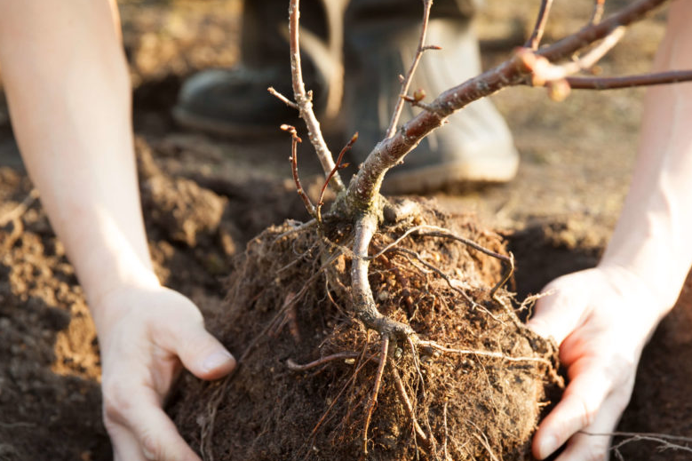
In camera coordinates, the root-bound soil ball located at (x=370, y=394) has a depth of 738 millimeters.
